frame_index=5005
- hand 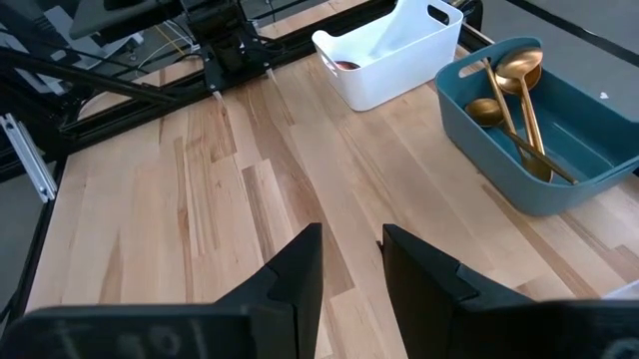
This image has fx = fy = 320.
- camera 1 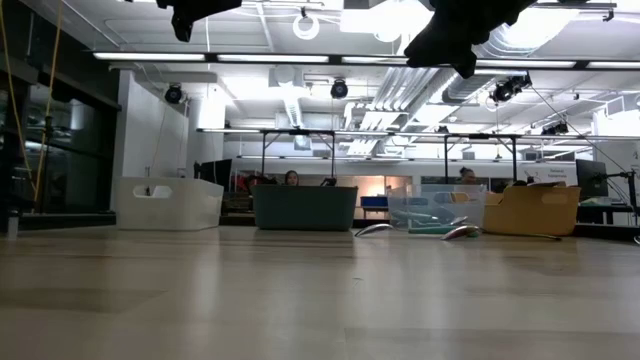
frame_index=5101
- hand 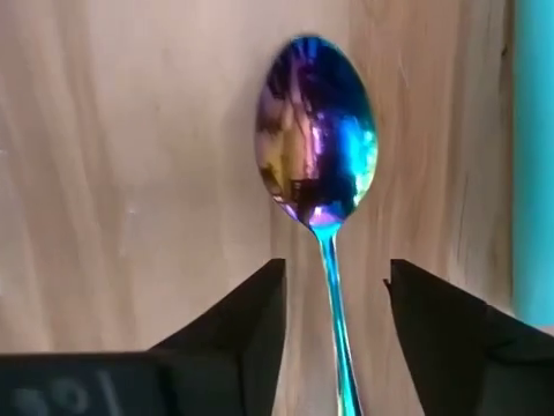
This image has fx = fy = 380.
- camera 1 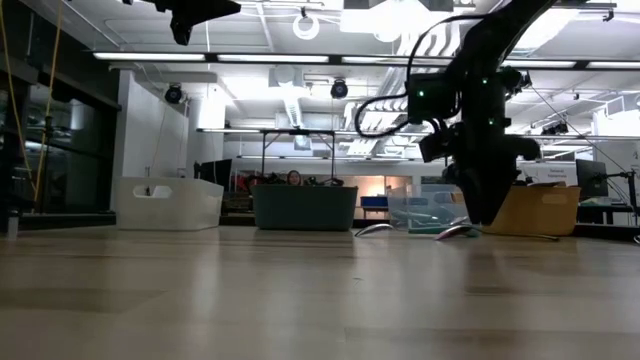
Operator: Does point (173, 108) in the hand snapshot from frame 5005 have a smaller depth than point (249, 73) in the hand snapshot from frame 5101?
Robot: No.
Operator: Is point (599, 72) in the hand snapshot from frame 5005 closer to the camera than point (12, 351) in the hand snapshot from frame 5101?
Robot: No.
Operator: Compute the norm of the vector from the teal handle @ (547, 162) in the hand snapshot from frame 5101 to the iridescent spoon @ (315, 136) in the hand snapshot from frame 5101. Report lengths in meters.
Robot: 0.068 m.
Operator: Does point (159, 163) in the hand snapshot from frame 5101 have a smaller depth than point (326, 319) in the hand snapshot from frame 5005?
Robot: Yes.
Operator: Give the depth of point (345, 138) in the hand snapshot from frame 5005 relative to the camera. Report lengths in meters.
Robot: 0.470 m.
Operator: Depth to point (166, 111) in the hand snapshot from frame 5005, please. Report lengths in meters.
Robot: 0.609 m.
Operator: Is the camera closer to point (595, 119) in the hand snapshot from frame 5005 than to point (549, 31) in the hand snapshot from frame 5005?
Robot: Yes.
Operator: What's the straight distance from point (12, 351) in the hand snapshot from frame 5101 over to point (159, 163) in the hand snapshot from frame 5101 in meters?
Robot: 0.100 m.
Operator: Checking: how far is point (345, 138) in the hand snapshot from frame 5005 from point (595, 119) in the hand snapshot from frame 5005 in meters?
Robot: 0.290 m.
